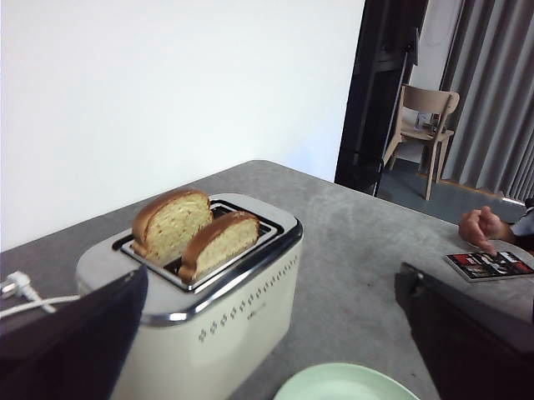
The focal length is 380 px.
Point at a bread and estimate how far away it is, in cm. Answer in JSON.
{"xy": [163, 227], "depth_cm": 41.5}
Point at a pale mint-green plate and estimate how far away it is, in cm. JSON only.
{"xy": [336, 381], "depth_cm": 47.6}
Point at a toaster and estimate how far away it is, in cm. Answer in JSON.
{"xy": [209, 329], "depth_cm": 35.7}
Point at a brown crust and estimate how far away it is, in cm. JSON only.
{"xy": [204, 237], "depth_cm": 36.2}
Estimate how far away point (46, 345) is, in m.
0.081
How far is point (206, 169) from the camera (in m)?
1.044
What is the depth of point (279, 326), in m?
0.505
